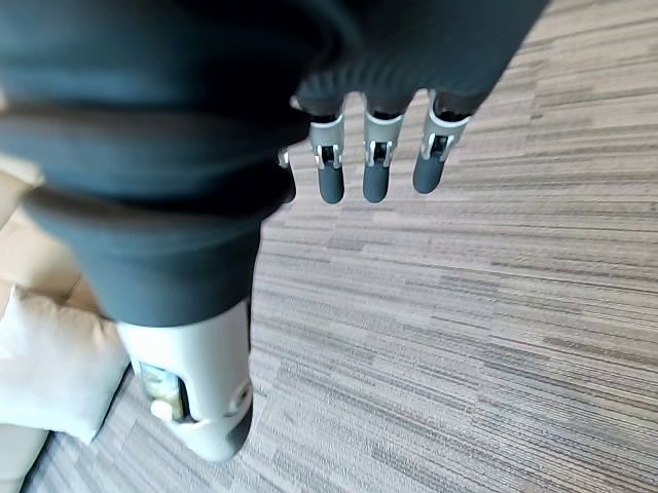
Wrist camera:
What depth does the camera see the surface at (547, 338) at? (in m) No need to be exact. 0.52 meters
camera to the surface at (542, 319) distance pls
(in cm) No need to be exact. 53 centimeters
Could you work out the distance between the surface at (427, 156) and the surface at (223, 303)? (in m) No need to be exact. 0.13 meters
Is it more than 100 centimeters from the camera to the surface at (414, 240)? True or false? false
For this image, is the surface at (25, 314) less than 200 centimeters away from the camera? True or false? true
